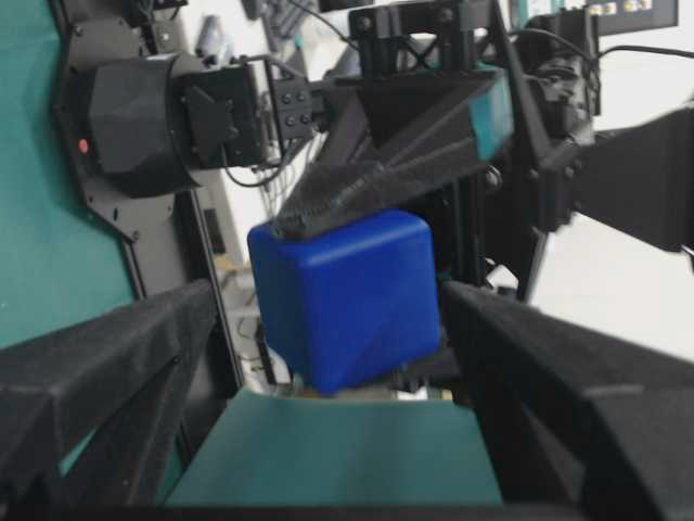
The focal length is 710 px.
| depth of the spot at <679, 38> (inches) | 89.6 |
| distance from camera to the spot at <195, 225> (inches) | 29.9 |
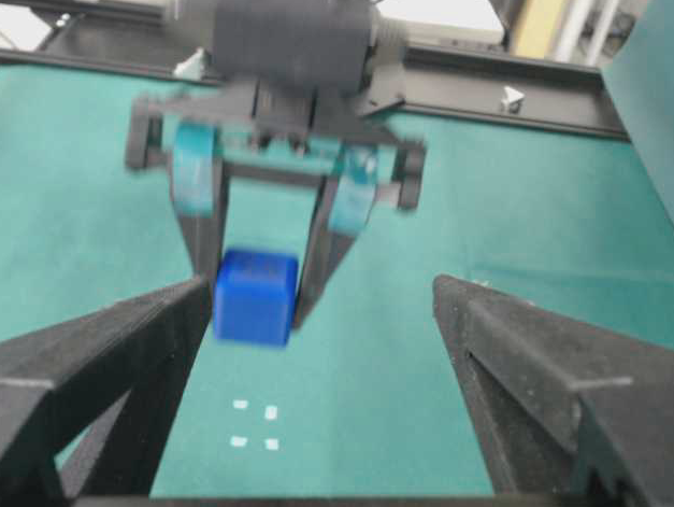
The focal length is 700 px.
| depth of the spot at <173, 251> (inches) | 21.1 |
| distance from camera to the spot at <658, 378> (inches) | 3.5 |
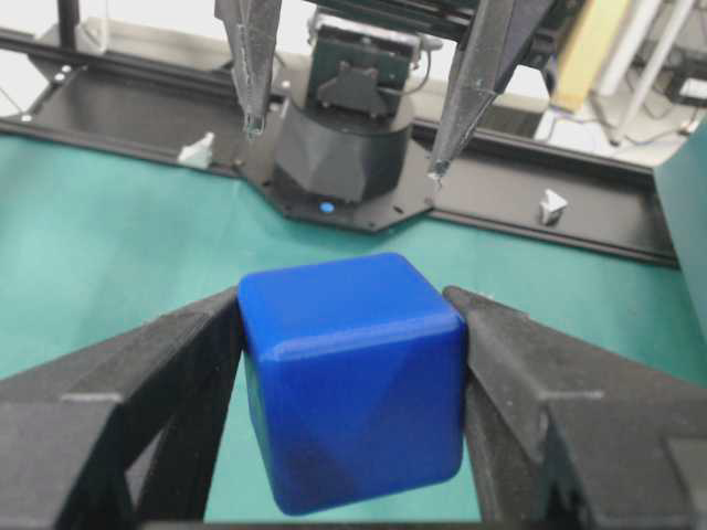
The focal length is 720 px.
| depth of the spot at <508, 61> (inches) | 9.7 |
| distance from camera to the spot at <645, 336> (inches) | 25.3 |
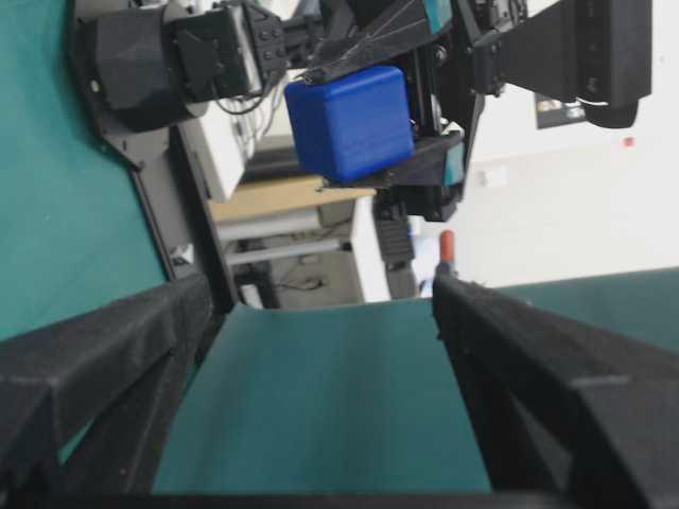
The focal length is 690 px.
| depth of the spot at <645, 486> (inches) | 3.1 |
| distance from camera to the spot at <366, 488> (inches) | 24.9 |
